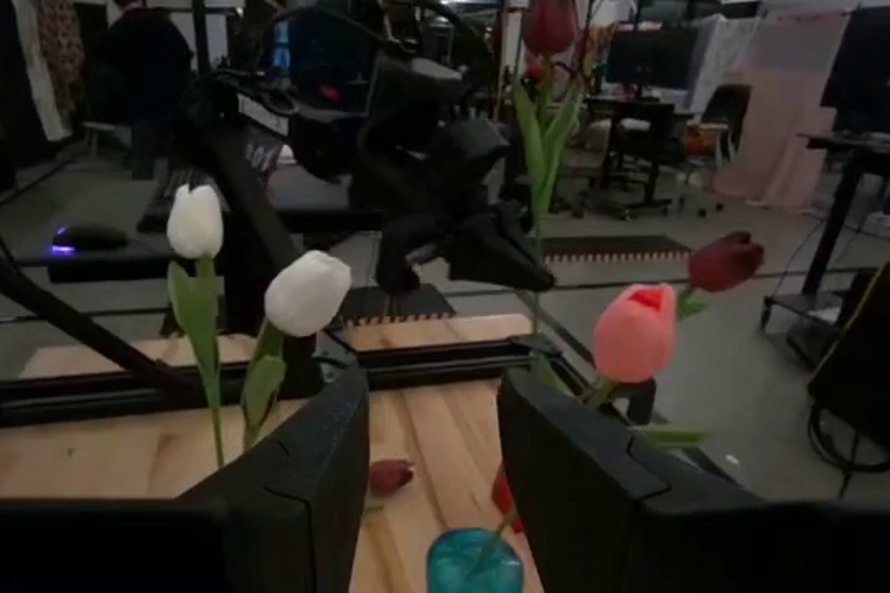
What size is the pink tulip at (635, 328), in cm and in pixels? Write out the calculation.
Real span ≈ 3.9 cm
Endpoints: (635, 285), (635, 382)
Span in the image = 382 − 285 = 97 px
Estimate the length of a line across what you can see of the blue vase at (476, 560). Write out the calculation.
Real span ≈ 6.8 cm
Endpoints: (427, 560), (519, 560)
Span in the image = 519 − 427 = 92 px
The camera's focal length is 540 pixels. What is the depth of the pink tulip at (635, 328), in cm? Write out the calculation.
Distance from the camera = focal length × real span ÷ span in the image = 540 × 3.9 ÷ 97 = 21.7 cm
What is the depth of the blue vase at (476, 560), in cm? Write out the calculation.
Distance from the camera = focal length × real span ÷ span in the image = 540 × 6.8 ÷ 92 = 39.9 cm
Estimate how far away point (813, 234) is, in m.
3.996
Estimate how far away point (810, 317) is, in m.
2.517
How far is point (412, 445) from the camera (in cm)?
60.4
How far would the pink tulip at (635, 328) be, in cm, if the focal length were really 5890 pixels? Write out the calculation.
Distance from the camera = focal length × real span ÷ span in the image = 5890 × 3.9 ÷ 97 = 236.8 cm
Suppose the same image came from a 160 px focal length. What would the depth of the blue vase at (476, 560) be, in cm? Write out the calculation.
Distance from the camera = focal length × real span ÷ span in the image = 160 × 6.8 ÷ 92 = 11.8 cm
